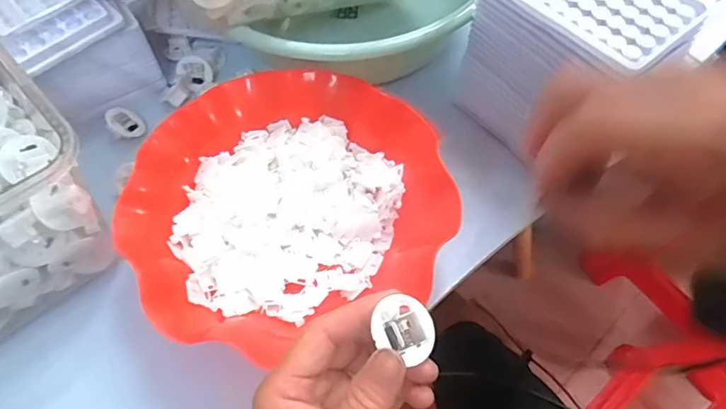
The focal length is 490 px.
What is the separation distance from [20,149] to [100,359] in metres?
0.154

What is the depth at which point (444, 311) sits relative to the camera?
2.928ft

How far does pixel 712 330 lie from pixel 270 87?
1.063 feet

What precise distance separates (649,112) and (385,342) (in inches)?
5.52

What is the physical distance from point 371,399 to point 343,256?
17.4cm

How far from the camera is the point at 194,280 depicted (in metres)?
0.334

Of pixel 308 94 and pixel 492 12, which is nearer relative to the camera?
pixel 492 12

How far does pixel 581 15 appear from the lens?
323mm

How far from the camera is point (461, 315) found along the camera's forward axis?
0.888m

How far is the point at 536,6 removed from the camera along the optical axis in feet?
1.080

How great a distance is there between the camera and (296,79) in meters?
0.393

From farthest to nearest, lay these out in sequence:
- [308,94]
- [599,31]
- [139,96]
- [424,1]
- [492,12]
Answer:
1. [424,1]
2. [139,96]
3. [308,94]
4. [492,12]
5. [599,31]

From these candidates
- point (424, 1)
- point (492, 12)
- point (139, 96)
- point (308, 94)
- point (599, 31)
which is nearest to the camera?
point (599, 31)

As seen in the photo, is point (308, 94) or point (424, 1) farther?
point (424, 1)

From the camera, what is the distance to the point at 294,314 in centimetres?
34.6

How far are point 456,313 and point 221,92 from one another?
0.649 meters

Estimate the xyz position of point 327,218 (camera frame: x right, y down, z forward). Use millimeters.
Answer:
(-27, 11, 381)

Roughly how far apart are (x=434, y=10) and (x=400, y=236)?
26.0 centimetres

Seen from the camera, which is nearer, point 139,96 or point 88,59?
point 88,59

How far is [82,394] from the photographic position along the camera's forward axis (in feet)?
1.104

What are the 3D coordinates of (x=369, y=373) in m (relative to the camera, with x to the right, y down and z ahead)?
(0.003, 0.075, 0.215)

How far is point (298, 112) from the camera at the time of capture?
0.404 metres

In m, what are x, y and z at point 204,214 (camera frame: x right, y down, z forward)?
(-0.118, 0.007, 0.361)
